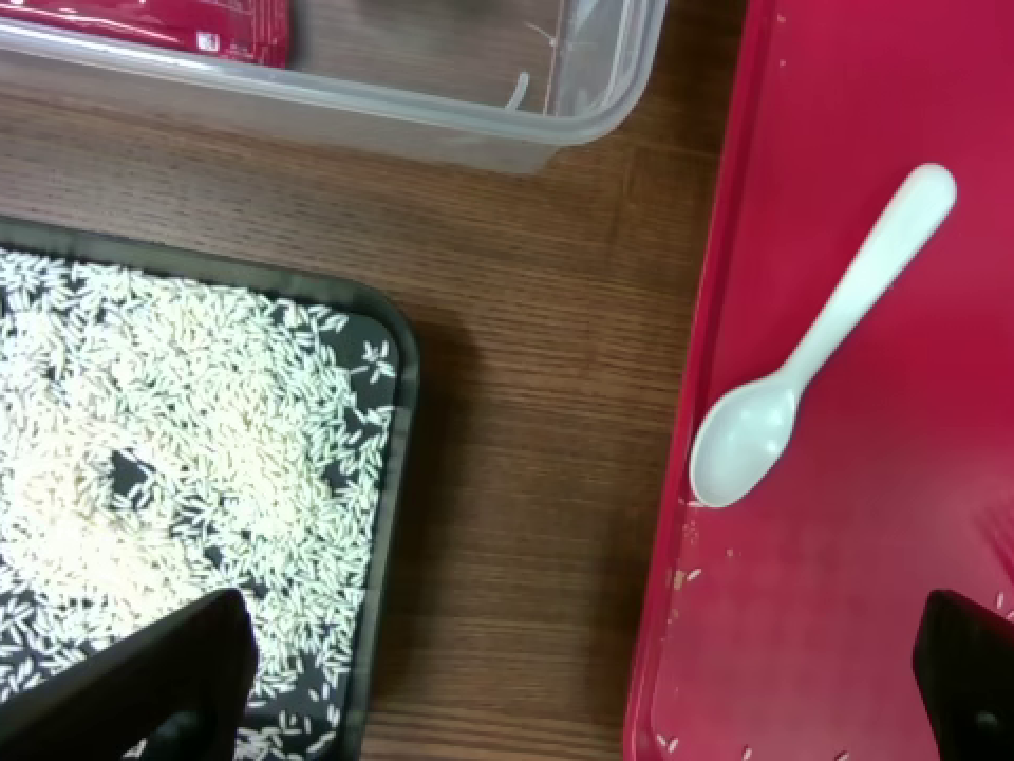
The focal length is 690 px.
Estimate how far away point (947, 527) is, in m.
0.288
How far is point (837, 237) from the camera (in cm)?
26.7
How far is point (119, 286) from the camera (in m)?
0.220
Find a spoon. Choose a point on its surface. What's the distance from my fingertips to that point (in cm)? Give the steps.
Where the fingertips would meet: at (584, 625), depth ~ 9.5 cm
Spoon: at (742, 440), depth ~ 26.0 cm
Forward = object depth - fingertip depth = 26.0 - 9.5 = 16.5 cm
Right of the fingertips ~ 5.8 cm
Down from the fingertips ~ -1.2 cm
Straight-line distance = sqrt(forward**2 + right**2 + down**2) = sqrt(16.5**2 + 5.8**2 + (-1.2)**2) = 17.5 cm
